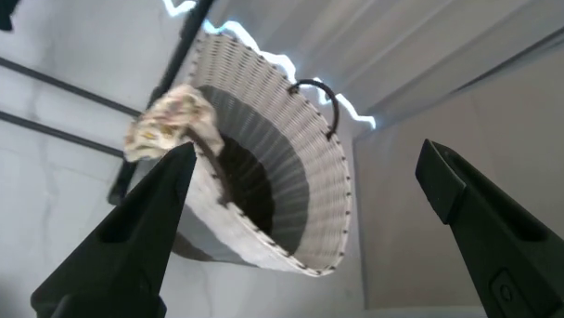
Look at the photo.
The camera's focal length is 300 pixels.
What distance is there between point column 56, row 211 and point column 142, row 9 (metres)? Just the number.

0.731

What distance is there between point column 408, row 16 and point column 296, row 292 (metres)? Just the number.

1.024

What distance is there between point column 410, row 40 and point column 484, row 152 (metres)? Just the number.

0.485

